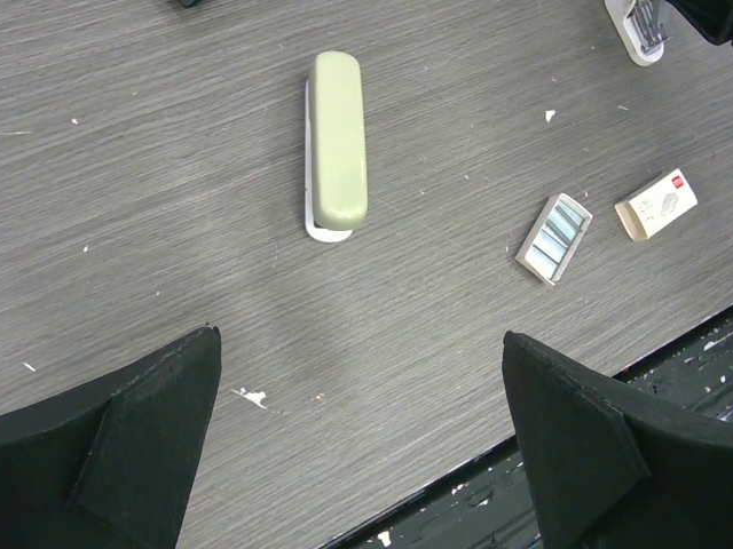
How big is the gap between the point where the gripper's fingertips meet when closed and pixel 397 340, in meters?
0.170

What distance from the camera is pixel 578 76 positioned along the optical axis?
36.3cm

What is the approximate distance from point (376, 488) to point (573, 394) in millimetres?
239

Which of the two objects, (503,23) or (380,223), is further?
(503,23)

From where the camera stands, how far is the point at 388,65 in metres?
0.326

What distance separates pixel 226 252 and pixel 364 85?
140mm

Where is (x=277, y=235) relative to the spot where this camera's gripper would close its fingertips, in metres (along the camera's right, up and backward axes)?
(-0.052, 0.043, -0.152)

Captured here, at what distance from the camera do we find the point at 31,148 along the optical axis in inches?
10.68

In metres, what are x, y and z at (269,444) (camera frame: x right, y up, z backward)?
(-0.057, -0.101, -0.293)

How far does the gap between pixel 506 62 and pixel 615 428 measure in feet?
1.068

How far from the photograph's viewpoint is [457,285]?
329mm

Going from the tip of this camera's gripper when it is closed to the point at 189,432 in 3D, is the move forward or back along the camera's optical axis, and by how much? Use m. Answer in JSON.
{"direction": "back", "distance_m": 0.028}

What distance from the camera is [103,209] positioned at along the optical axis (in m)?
0.278

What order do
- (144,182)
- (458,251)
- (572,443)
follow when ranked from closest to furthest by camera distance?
(572,443) < (144,182) < (458,251)

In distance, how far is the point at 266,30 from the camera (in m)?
0.308

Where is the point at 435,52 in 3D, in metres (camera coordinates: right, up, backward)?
(0.047, 0.151, -0.335)

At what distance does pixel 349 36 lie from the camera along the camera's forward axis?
1.053 ft

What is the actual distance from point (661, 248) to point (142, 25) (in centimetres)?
38.6

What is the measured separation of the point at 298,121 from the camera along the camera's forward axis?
0.309 m

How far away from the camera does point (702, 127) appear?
1.276 feet

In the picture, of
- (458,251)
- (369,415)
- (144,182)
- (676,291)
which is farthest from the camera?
(676,291)

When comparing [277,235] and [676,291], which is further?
[676,291]

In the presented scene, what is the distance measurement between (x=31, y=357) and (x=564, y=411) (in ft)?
0.904

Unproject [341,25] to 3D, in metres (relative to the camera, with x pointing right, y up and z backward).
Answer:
(-0.016, 0.161, -0.320)

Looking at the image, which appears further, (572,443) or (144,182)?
(144,182)

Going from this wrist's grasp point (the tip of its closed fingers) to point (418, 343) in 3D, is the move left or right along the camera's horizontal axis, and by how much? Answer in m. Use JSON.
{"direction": "right", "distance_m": 0.036}

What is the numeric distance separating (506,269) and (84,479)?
299 millimetres
